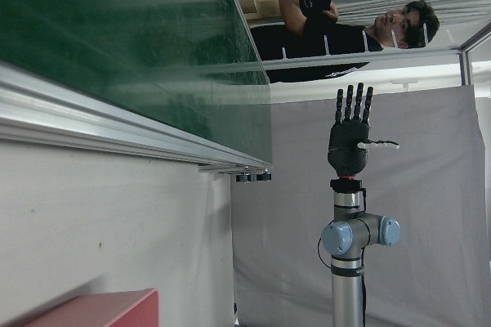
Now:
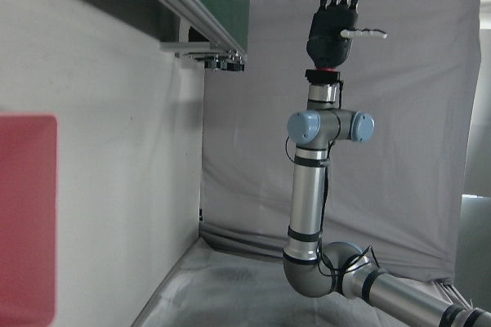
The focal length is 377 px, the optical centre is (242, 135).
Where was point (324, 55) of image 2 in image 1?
[345, 164]
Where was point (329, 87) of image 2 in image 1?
[353, 193]
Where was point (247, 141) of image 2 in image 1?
[275, 239]
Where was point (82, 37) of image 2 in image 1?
[149, 190]
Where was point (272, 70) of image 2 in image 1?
[293, 170]
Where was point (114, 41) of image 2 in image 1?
[169, 182]
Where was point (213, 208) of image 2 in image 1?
[247, 308]
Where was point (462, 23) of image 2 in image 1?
[462, 116]
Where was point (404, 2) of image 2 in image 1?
[406, 102]
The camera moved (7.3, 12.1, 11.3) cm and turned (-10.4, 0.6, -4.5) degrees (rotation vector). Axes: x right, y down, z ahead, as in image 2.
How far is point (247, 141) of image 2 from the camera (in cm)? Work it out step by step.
Match in image 1: (275, 239)
Lens distortion: small
With the camera's turn undone = (275, 239) rotated by (10.4, -0.6, 4.5) degrees = (265, 170)
Parallax in y = 170 - 141 = 29 px
Pixels from centre = 170 - 135 = 35 px
Depth = (focal length * move down - pixels from centre * move ahead) / parallax = (377 * 12.1 - 35 * 11.3) / 29 = (4561.7 - 395.5) / 29 = 4166.2 / 29 = 143.7 cm
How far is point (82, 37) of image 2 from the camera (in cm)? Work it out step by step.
Match in image 1: (149, 190)
Lens distortion: small
With the camera's turn undone = (149, 190) rotated by (10.4, -0.6, 4.5) degrees = (144, 114)
Parallax in y = 114 - 37 = 77 px
Pixels from centre = 114 - 135 = -21 px
Depth = (focal length * move down - pixels from centre * move ahead) / parallax = (377 * 12.1 - (-21) * 11.3) / 77 = (4561.7 - (-237.3)) / 77 = 4799 / 77 = 62.3 cm
